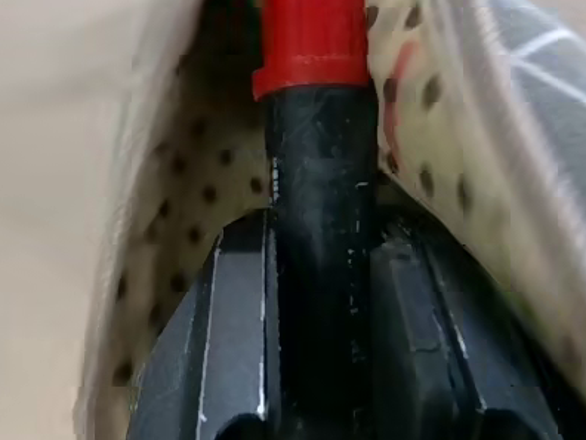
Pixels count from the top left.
Estimate the distance from the camera to the point at column 327, row 190.
(A) 2 in
(B) 3 in
Answer: B
Camera distance of the point at column 209, row 311?
(A) 3 in
(B) 4 in
(C) 6 in
Answer: A
How far is the point at column 452, row 181 from where the picture was taken?
(A) 2 in
(B) 1 in
(C) 3 in
Answer: C
The point at column 280, row 12 is how far from the camera?
(A) 3 in
(B) 13 in
(C) 26 in
(D) 7 in
Answer: A
Which is at a greater distance from the camera, the point at column 466, row 368 or the point at column 403, row 190?
(A) the point at column 403, row 190
(B) the point at column 466, row 368
Answer: A
Is the point at column 373, row 417 less than 5 in from the camera?
(A) Yes
(B) No
Answer: A
